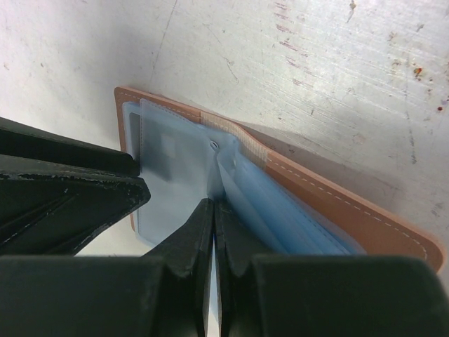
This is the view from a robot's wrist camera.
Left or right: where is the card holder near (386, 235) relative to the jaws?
It's right for the card holder near (386, 235).
